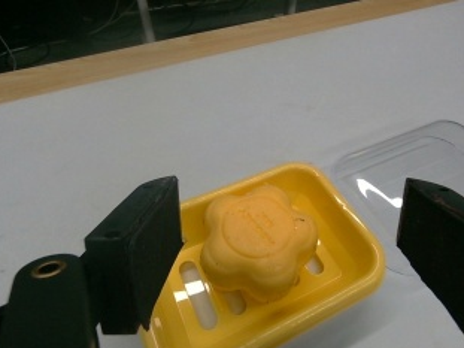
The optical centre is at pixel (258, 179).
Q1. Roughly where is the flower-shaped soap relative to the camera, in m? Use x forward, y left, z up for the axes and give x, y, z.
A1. [0.165, -0.002, -0.032]

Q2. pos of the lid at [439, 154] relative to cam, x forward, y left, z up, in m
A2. [0.273, -0.153, 0.021]

